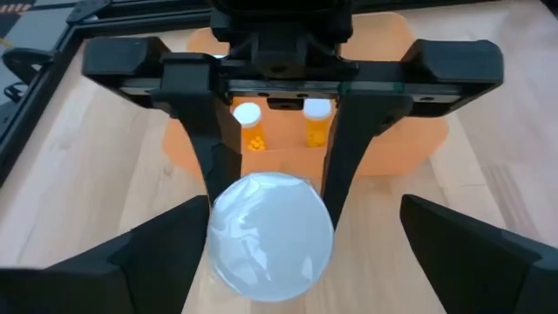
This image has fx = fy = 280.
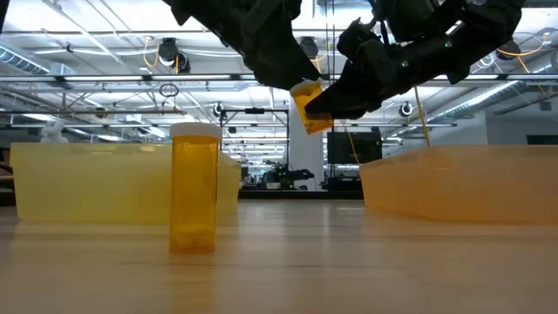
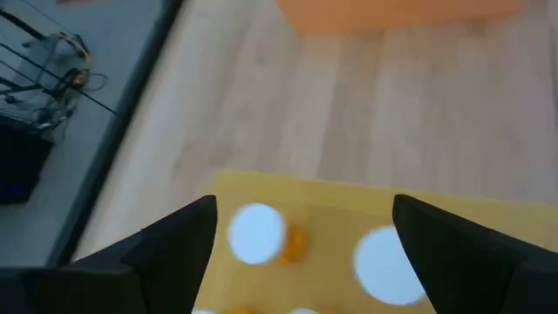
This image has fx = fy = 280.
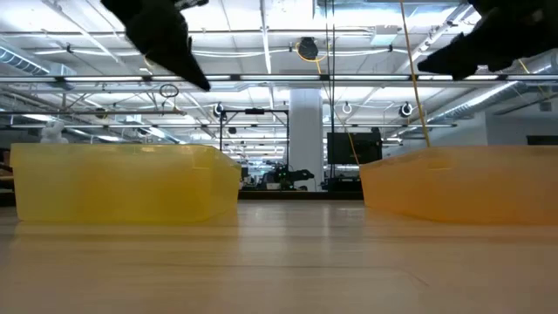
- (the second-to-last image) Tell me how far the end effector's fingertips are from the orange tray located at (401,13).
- About 273 mm
